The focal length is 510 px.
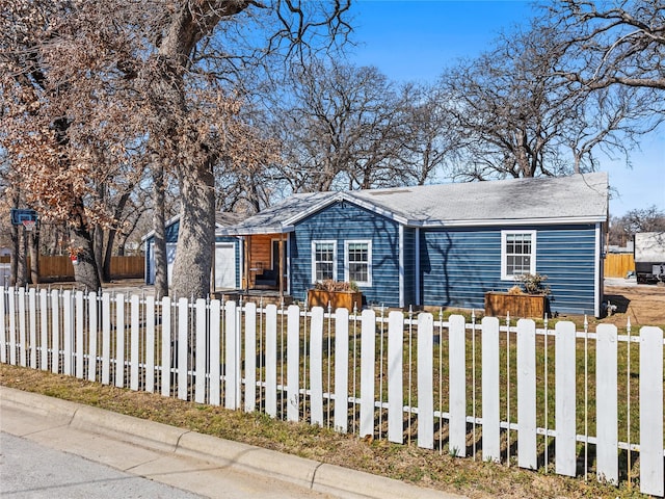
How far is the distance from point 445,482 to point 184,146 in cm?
574

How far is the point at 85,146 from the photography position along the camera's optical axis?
8273mm

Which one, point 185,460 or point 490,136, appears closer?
point 185,460

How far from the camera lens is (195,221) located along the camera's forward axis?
8094mm

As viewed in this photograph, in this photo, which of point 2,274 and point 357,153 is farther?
point 357,153

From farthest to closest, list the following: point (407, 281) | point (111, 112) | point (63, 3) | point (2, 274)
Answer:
point (2, 274) > point (407, 281) > point (63, 3) > point (111, 112)

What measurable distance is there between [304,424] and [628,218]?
79.1 m

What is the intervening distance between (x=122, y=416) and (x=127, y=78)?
5.36 metres

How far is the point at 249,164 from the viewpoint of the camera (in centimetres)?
783

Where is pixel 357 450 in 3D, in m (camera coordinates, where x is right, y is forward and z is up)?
(0.22, 4.45, -1.75)

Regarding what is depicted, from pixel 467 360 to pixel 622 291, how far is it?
18293mm

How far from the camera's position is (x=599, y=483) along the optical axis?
149 inches

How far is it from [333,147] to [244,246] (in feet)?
44.5

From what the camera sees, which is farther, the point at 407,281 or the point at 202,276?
the point at 407,281

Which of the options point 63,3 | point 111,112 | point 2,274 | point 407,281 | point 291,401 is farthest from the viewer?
point 2,274

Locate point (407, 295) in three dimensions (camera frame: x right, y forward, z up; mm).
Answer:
(2377, 16156, -1459)

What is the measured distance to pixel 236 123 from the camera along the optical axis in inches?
308

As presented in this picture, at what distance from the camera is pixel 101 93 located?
780 cm

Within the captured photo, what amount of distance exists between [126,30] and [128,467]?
6697 mm

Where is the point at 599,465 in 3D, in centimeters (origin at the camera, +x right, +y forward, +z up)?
(200, 384, -162)

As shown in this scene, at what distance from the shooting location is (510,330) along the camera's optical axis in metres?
4.35

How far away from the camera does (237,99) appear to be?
8336 mm

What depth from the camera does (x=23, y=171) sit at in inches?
330
